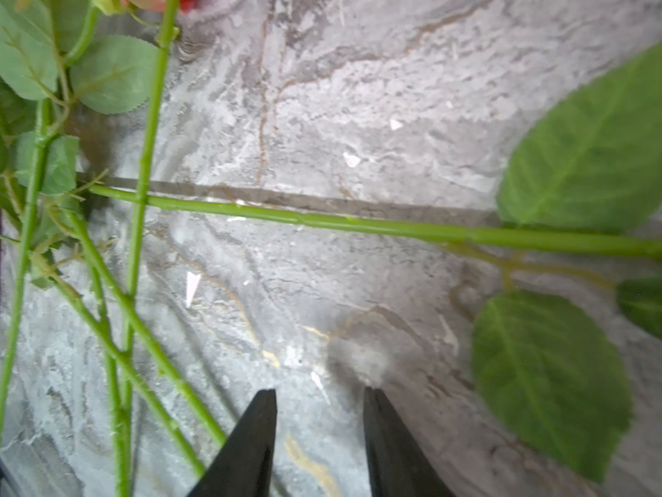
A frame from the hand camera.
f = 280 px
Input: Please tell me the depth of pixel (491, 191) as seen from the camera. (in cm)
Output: around 9.0 centimetres
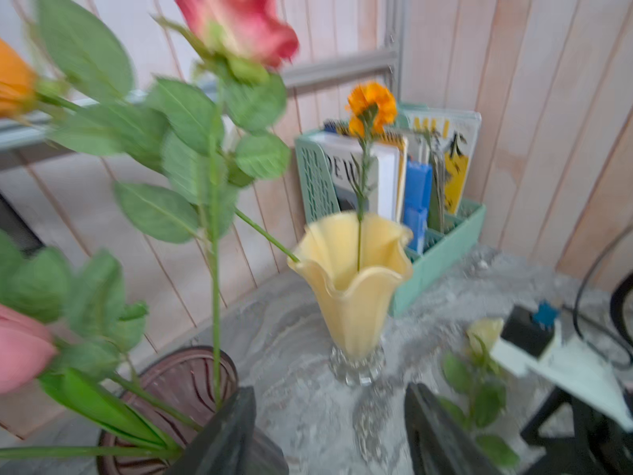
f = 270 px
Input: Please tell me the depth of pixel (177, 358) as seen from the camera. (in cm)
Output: around 23.6 centimetres
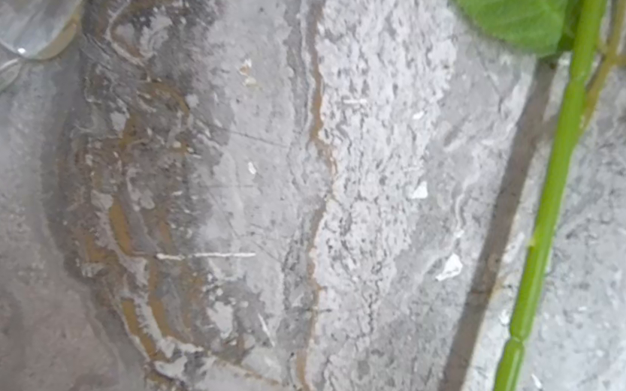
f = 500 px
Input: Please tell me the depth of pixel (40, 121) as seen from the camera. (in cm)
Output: around 14.8 centimetres
